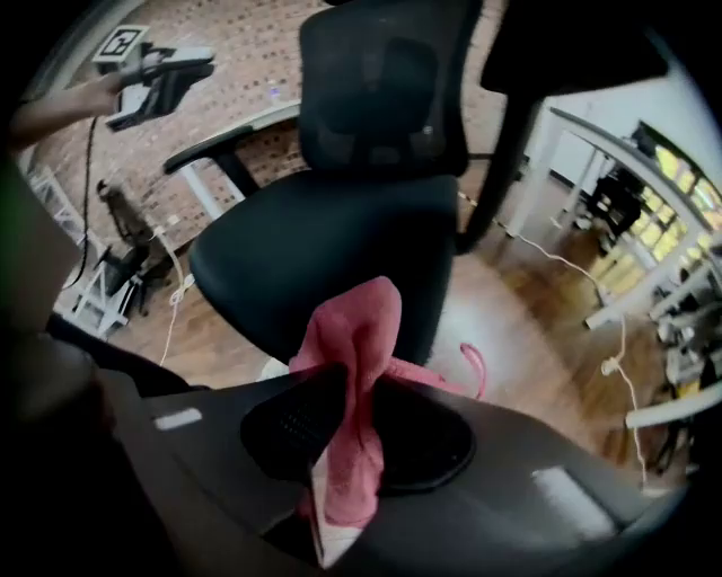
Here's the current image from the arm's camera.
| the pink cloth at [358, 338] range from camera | 0.11 meters. |
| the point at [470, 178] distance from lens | 1.34 meters. |
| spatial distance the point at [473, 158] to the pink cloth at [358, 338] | 2.63 meters. |
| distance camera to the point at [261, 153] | 1.07 meters. |
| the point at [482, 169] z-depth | 1.48 meters. |
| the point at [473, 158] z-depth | 1.64 meters. |
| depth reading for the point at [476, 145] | 1.52 meters. |
